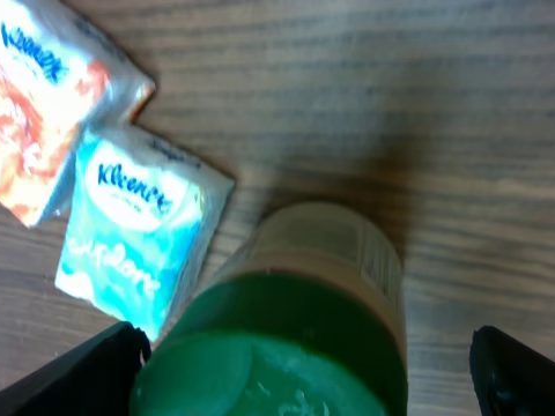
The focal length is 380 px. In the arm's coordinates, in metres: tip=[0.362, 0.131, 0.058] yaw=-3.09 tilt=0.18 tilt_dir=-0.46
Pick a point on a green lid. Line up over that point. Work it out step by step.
Green lid: at (296, 335)
Going straight down, the gripper lands at: (315, 343)
Gap right in the picture ≈ -0.001 m
Gap up in the picture ≈ 0.016 m
Picture right, in the arm's axes = (cos(yaw), sin(yaw)) = (cos(-3.09), sin(-3.09)) = (-0.999, -0.052)
Picture up, in the arm's axes = (-sin(yaw), cos(yaw)) = (0.052, -0.999)
Move = gap right * picture right + gap up * picture up = -0.001 * (-0.999, -0.052) + 0.016 * (0.052, -0.999) = (0.002, -0.016) m
New position = tip + move = (0.362, 0.131) + (0.002, -0.016) = (0.364, 0.115) m
Length of the move = sqrt(0.002^2 + (-0.016)^2) = 0.016 m
Lined up already (within 0.02 m)? 0.016 < 0.02, so yes
